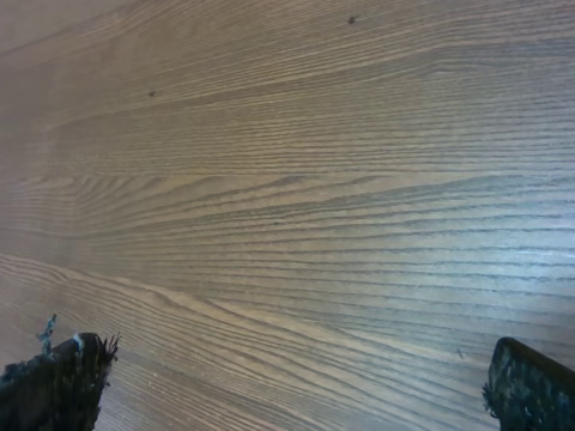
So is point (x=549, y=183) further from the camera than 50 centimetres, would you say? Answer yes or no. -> No
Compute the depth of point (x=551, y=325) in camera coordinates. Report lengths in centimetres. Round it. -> 22 centimetres
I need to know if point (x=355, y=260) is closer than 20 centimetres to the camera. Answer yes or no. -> No
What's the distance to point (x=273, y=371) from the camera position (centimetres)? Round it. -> 32 centimetres
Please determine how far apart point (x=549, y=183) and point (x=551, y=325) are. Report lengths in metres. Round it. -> 0.09 metres
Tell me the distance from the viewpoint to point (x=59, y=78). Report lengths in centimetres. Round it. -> 64 centimetres
